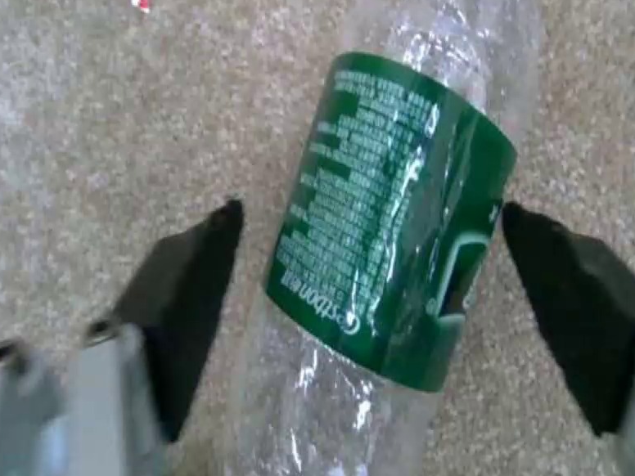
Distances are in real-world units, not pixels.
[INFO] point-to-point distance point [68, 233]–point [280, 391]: 12.7 cm.
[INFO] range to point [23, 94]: 18.9 cm.
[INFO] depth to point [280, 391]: 10.5 cm.
